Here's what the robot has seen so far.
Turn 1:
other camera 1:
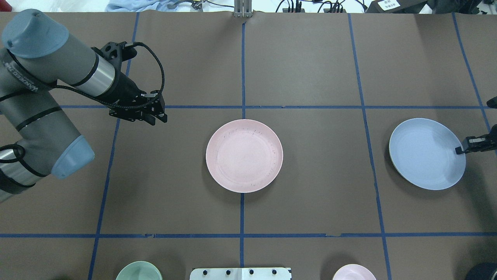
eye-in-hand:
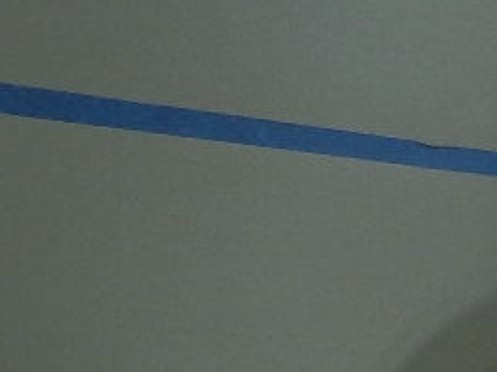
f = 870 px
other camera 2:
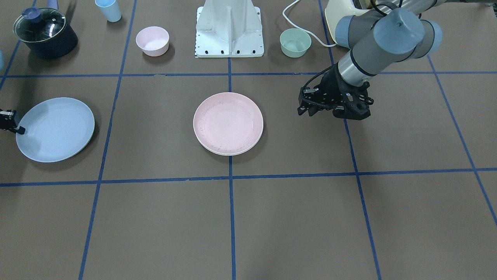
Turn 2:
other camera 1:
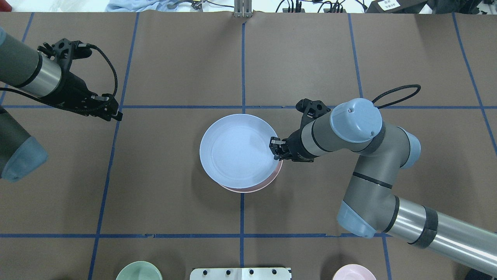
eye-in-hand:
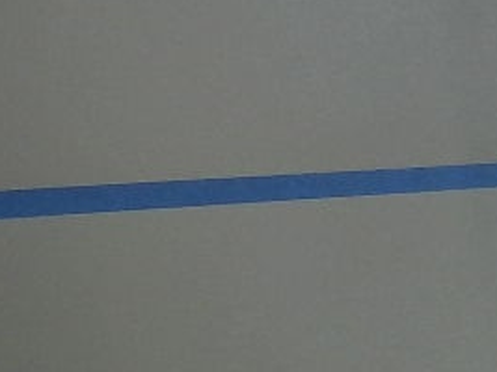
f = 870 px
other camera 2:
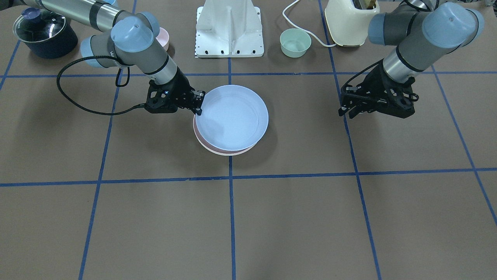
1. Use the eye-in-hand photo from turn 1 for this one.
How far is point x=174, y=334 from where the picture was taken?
31.0 centimeters
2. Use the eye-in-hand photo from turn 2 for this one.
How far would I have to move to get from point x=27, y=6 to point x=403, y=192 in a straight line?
15.9 centimeters
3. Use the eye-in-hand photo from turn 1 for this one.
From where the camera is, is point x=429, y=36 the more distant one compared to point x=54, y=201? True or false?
true
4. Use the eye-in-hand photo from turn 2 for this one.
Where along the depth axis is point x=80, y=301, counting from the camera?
30.9 centimeters
